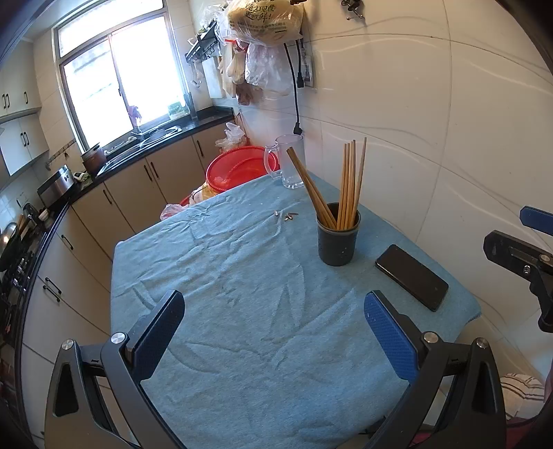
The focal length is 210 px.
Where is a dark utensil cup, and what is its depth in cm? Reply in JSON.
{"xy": [337, 245], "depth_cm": 36.9}
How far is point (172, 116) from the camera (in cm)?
159.8
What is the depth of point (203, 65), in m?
1.290
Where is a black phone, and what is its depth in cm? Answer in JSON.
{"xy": [404, 268], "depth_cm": 36.0}
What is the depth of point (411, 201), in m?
0.496
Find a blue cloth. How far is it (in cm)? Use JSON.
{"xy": [275, 359], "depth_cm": 29.1}
